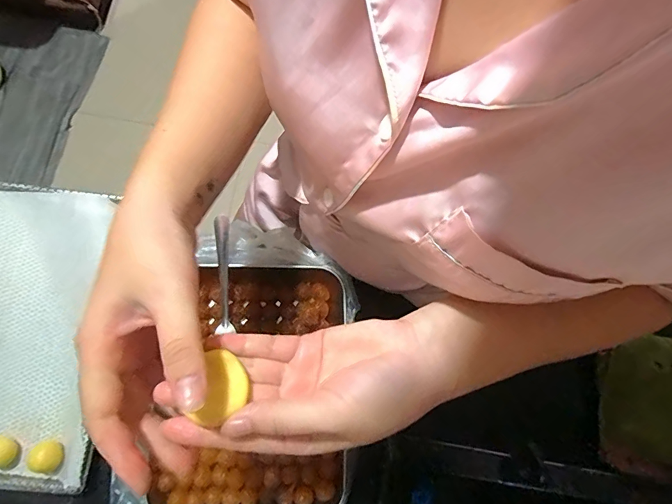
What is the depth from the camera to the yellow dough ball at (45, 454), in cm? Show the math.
Opposite edges: (26, 456), (64, 456)
True span parallel to the image plane ~ 3.8 cm
Apparent span = 64 - 26 = 38 px
Focal length ~ 410 px
Depth = focal length * true span / apparent span = 410 * 3.8 / 38 = 41.0 cm
